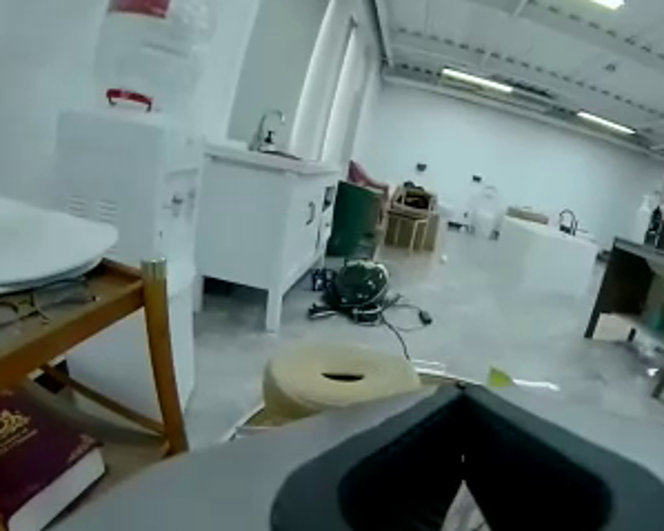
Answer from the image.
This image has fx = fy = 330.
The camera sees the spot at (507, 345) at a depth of 1.82 m.
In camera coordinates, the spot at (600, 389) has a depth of 1.34 m.
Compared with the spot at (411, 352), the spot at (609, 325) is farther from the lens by 0.50 m.
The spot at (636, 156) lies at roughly 3.38 m from the camera.
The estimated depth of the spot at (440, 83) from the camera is 4.26 m.
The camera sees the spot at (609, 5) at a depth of 1.49 m.
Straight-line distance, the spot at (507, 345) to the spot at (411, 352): 0.65 m.
